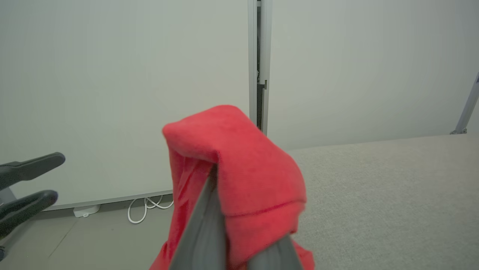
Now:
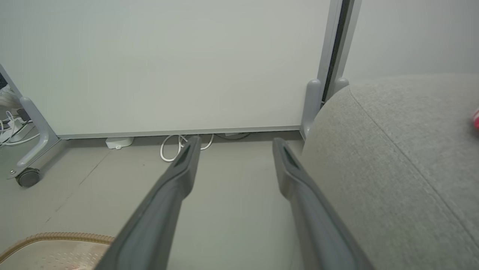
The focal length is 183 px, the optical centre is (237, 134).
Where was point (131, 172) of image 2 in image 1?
[100, 238]
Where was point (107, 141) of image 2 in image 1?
[75, 211]
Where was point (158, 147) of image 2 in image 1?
[124, 210]
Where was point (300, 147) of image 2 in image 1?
hidden
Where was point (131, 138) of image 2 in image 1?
[97, 206]
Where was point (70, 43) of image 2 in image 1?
[53, 132]
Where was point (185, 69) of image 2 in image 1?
[152, 146]
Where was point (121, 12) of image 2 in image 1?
[102, 111]
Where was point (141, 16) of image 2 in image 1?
[117, 113]
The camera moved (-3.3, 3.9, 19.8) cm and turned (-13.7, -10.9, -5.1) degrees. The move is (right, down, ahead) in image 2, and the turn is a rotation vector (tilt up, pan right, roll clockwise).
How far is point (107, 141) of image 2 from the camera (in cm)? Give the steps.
In image 1: (75, 211)
Lens distortion: too large to triangulate
Estimated depth: about 70.7 cm
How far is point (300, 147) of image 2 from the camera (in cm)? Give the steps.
In image 1: hidden, so can't triangulate
Estimated depth: about 66.1 cm
